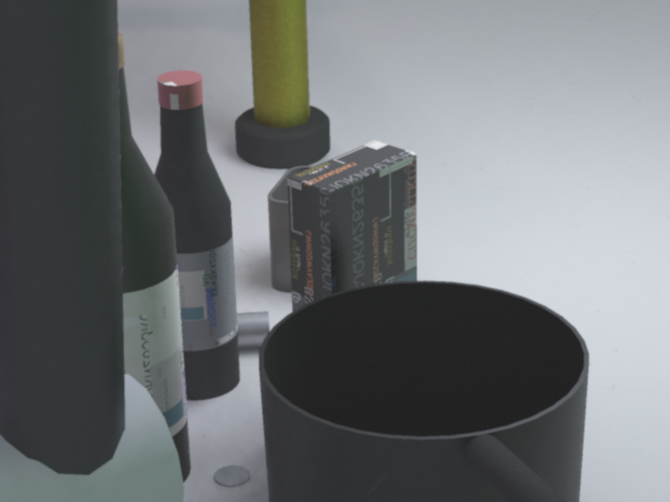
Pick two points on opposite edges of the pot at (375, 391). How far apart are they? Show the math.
True size ≈ 19.2 cm
Endpoints: (260, 391), (586, 391)
Apparent size = 586 - 260 = 326 px
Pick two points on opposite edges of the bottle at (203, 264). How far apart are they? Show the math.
True size ≈ 23.6 cm
Endpoints: (175, 70), (222, 395)
Apparent size = sqrt((222 - 175)^2 + (395 - 70)^2) = 328 px
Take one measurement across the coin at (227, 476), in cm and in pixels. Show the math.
True size ≈ 2.4 cm
Endpoints: (213, 476), (249, 476)
Apparent size = 249 - 213 = 36 px
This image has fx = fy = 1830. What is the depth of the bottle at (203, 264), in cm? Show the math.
Depth = focal length * true size / apparent size = 1830 * 23.6 / 328 = 131.7 cm
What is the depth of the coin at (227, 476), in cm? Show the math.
Depth = focal length * true size / apparent size = 1830 * 2.4 / 36 = 122.0 cm
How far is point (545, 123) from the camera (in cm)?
175.9
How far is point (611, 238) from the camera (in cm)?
151.9
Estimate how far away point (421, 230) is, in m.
1.543
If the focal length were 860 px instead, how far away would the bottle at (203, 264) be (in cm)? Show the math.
Depth = focal length * true size / apparent size = 860 * 23.6 / 328 = 61.9 cm
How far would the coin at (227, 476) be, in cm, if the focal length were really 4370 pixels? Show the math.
Depth = focal length * true size / apparent size = 4370 * 2.4 / 36 = 291.3 cm
